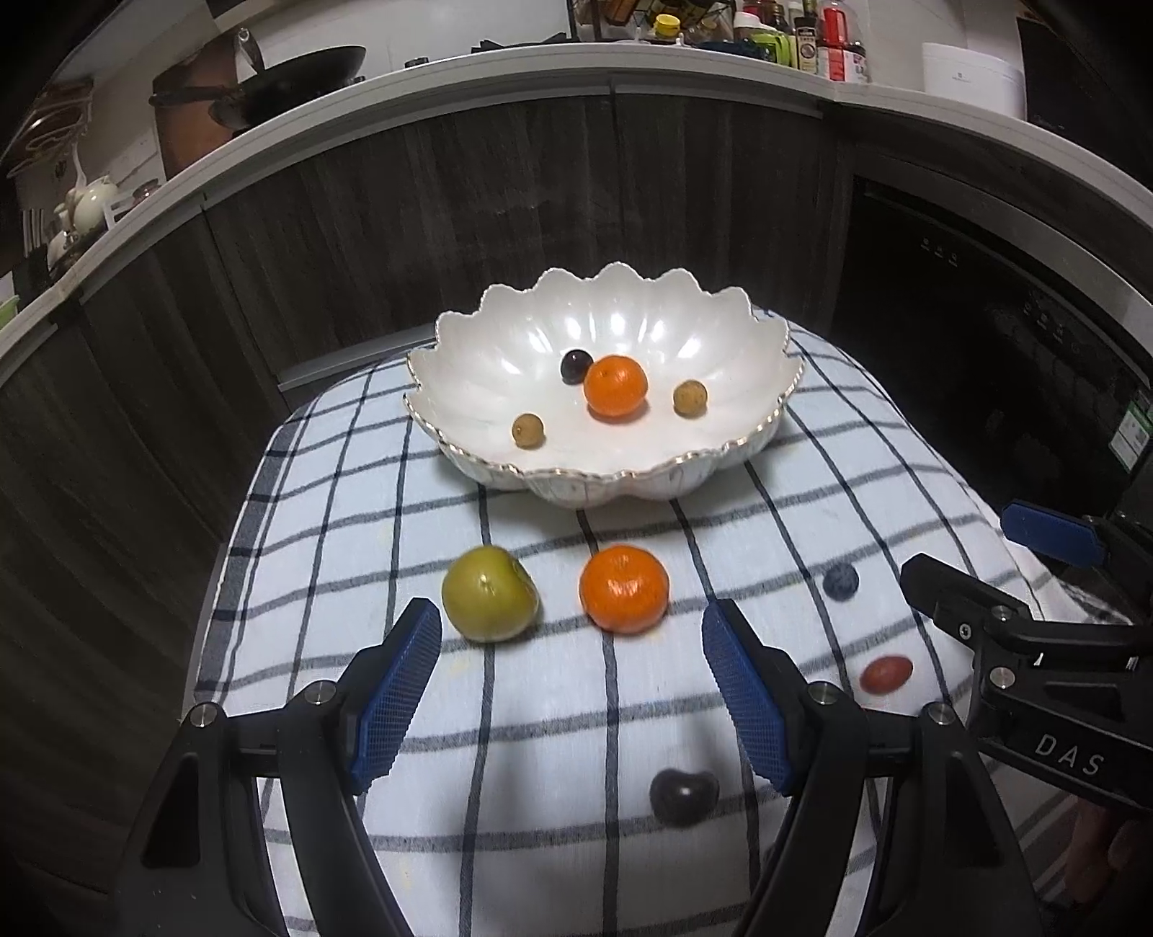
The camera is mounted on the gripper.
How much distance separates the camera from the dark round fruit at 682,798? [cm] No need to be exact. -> It's about 14 cm away.
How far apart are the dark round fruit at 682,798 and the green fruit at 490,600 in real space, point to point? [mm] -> ~123 mm
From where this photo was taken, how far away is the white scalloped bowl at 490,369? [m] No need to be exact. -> Close to 0.37 m.
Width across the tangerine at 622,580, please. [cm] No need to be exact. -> About 4 cm across.
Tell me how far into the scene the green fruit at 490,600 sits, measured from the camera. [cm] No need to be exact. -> 20 cm or so.
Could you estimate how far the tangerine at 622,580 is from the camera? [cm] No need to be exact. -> Its depth is about 20 cm.
